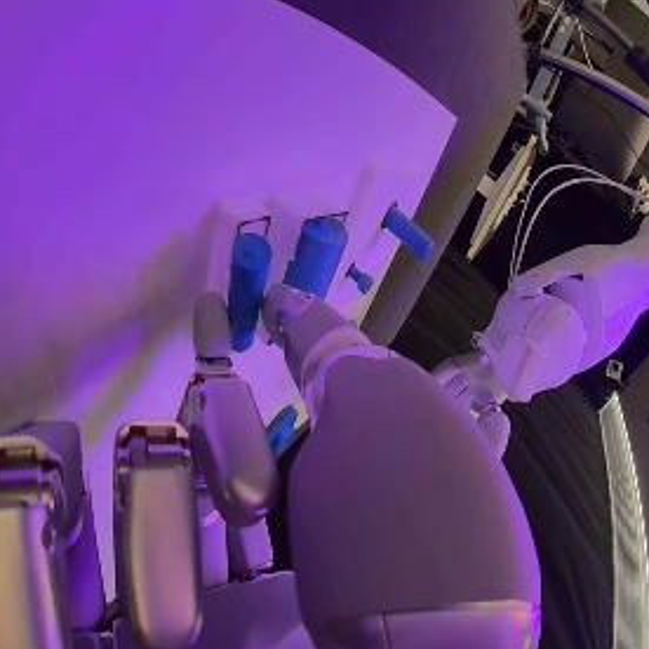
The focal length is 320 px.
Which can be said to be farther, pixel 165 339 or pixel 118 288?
pixel 165 339

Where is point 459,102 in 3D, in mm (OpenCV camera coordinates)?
(140, -182, 290)

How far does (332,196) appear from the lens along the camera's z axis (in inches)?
7.41

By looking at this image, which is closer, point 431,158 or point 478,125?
point 431,158

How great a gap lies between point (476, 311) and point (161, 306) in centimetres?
215.6

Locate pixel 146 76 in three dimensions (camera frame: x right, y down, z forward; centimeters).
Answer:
(-4.7, -5.9, 7.3)

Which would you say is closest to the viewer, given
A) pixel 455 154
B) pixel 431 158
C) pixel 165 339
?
pixel 165 339

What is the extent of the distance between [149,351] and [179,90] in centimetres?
8.7

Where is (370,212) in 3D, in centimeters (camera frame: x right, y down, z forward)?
(3.6, -6.9, 24.2)

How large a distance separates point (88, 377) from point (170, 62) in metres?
0.10

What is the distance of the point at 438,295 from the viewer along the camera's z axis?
76.66 inches

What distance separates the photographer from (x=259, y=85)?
0.353 feet

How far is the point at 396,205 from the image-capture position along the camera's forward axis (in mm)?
281

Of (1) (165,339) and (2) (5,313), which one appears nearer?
(2) (5,313)

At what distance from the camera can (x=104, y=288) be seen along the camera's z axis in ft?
0.30

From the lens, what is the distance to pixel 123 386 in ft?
0.40

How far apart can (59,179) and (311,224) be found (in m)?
0.11

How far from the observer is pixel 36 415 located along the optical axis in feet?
0.28

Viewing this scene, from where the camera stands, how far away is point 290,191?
0.507ft

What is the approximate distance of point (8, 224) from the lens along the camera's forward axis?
0.182 ft

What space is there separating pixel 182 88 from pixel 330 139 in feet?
0.29

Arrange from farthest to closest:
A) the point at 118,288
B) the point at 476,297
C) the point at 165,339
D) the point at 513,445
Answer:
the point at 476,297, the point at 513,445, the point at 165,339, the point at 118,288

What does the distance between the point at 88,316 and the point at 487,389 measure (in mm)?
389
